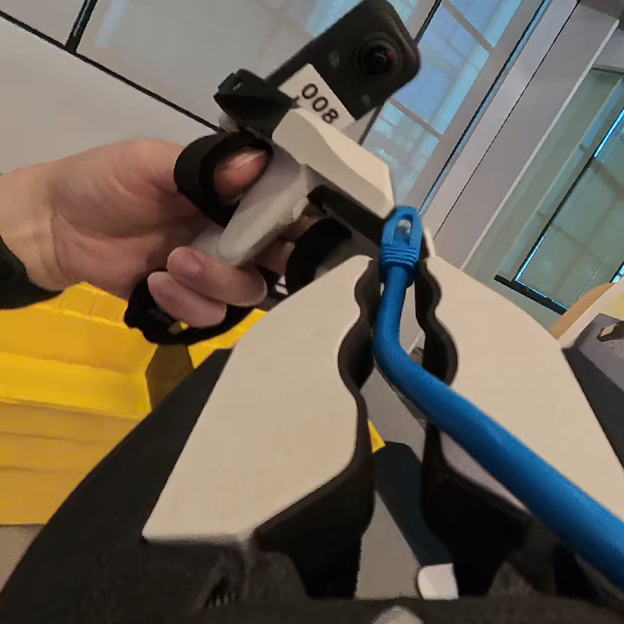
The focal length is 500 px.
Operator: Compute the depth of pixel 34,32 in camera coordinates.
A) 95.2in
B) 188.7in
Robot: A) 95.2in
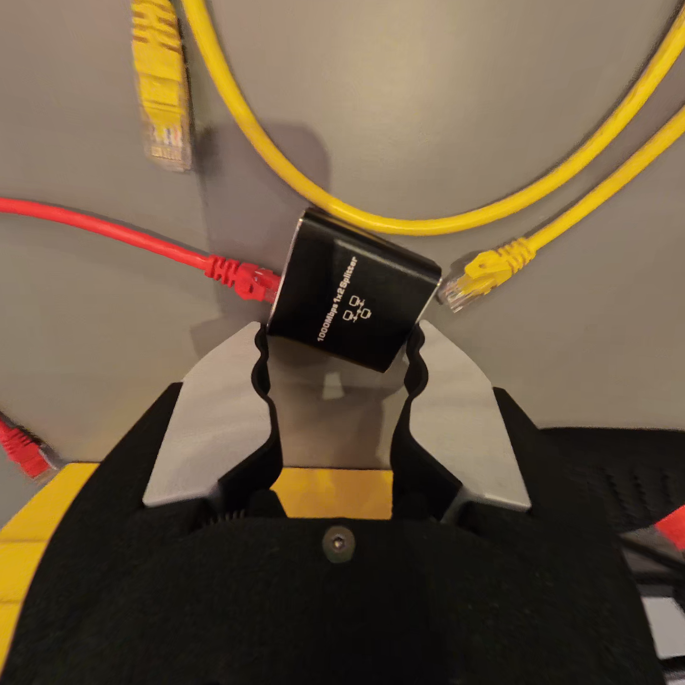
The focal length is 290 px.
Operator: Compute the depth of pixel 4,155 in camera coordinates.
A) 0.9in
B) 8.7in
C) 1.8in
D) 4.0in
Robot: D) 4.0in
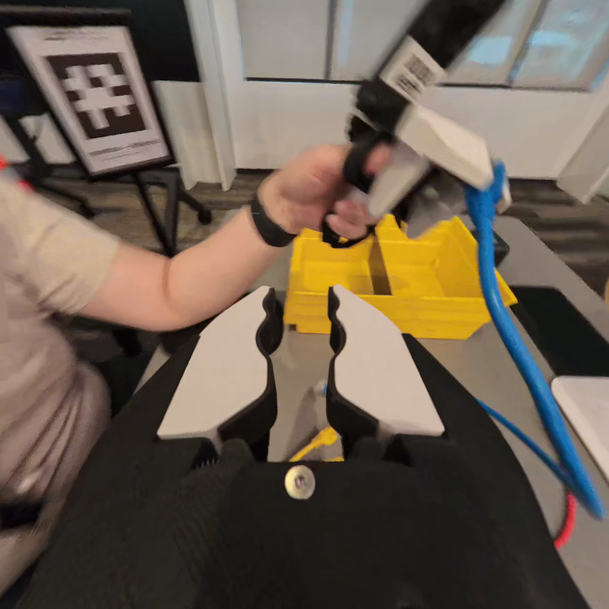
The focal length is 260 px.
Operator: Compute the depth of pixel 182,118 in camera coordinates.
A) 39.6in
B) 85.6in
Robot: B) 85.6in
